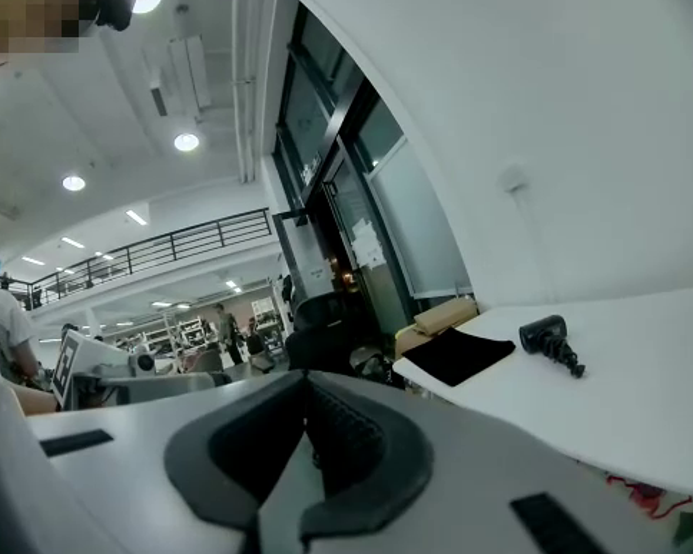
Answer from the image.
Give me the range from the camera to the bag at (460, 355).
A: 0.7 m
B: 0.2 m
C: 0.3 m
A
How far back from the lens is the spot at (295, 215)?
A: 2.0 m
B: 3.4 m
B
Along the viewing direction, how far away is the spot at (454, 162)?
A: 2.3 m
B: 0.9 m
C: 1.5 m
B
